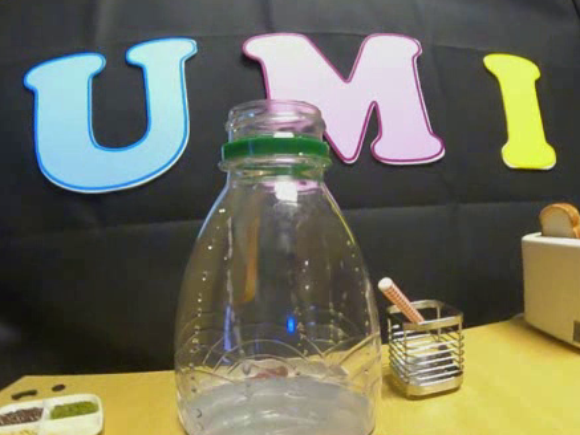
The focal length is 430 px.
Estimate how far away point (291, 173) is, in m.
0.11
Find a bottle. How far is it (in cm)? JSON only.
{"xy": [279, 345], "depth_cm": 10.4}
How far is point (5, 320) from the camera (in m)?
0.66
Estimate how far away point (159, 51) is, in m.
0.65
